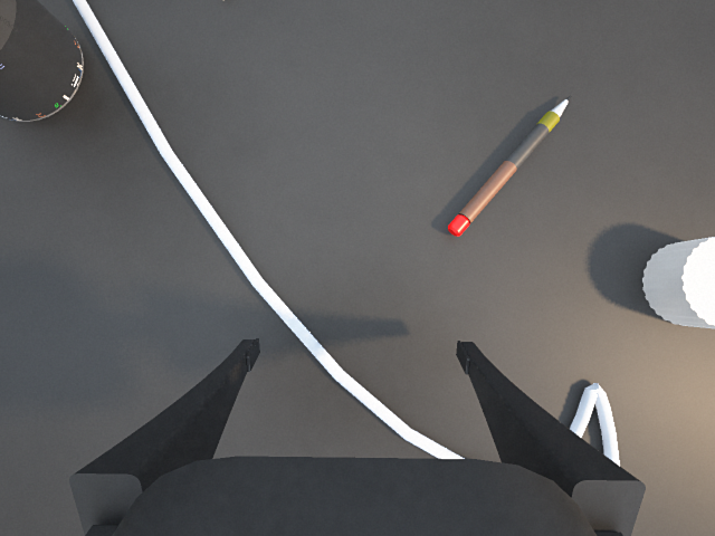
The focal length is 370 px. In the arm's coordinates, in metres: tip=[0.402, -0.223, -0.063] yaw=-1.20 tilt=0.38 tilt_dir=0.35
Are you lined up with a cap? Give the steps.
Cap: pixel (683, 283)
Spot straight below the gripper: (357, 341)
Error right in the picture ≈ 0.134 m
Error up in the picture ≈ 0.026 m
Picture right, in the arm's axes = (cos(yaw), sin(yaw)) = (cos(-1.20), sin(-1.20)) = (0.362, -0.932)
Picture up, in the arm's axes = (-sin(yaw), cos(yaw)) = (0.932, 0.362)
Move = error right × picture right + error up × picture up = 0.134 × (0.362, -0.932) + 0.026 × (0.932, 0.362) = (0.073, -0.115) m
New position = tip + move = (0.402, -0.223) + (0.073, -0.115) = (0.475, -0.338) m
Length of the move = √(0.073² + (-0.115)²) = 0.136 m
Lined up (within 0.02 m)? 0.136 ≥ 0.02, so no
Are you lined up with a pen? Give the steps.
Pen: pixel (506, 170)
Spot straight below the gripper: (357, 341)
Error right in the picture ≈ 0.068 m
Error up in the picture ≈ 0.079 m
Picture right, in the arm's axes = (cos(yaw), sin(yaw)) = (cos(-1.20), sin(-1.20)) = (0.362, -0.932)
Picture up, in the arm's axes = (-sin(yaw), cos(yaw)) = (0.932, 0.362)
Move = error right × picture right + error up × picture up = 0.068 × (0.362, -0.932) + 0.079 × (0.932, 0.362) = (0.098, -0.035) m
New position = tip + move = (0.402, -0.223) + (0.098, -0.035) = (0.500, -0.258) m
Length of the move = √(0.098² + (-0.035)²) = 0.104 m
Lined up (within 0.02 m)? 0.104 ≥ 0.02, so no
